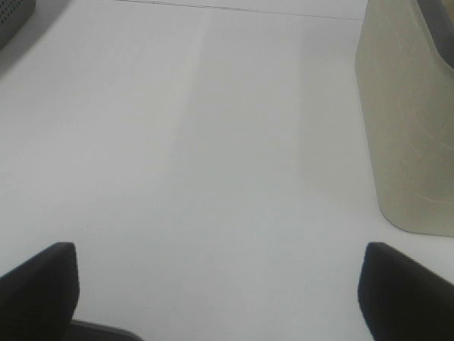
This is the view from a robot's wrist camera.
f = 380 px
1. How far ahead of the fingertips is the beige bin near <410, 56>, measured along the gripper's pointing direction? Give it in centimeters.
24 centimeters
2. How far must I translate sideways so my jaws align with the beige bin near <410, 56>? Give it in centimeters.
17 centimeters right
